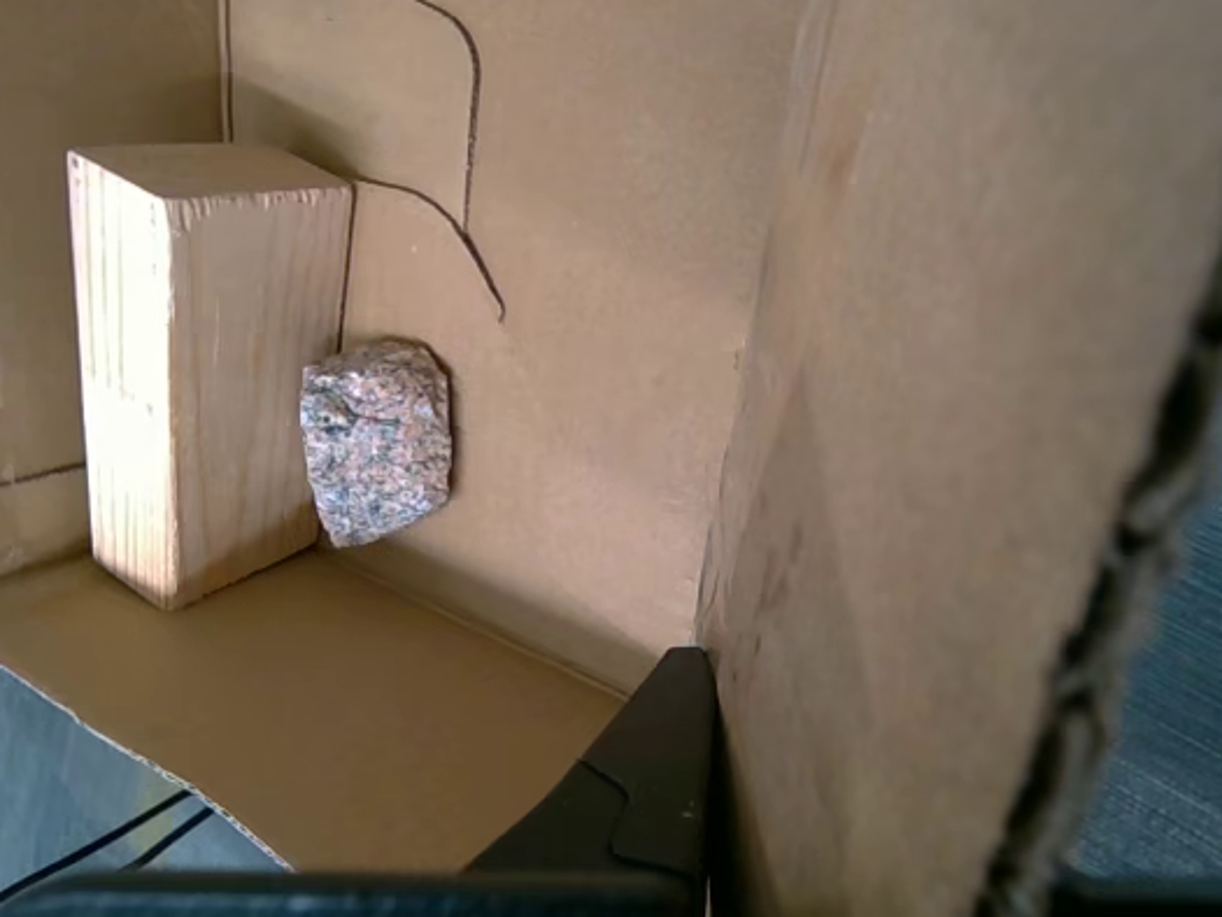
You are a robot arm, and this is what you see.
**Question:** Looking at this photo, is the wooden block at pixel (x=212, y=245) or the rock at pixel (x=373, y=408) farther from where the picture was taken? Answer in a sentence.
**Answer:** The rock is the farther one.

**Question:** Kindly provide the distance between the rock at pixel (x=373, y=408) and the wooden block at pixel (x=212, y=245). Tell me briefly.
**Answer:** roughly 5.6 cm

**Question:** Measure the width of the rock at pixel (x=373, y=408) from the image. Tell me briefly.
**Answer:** Best guess: 3.9 cm.

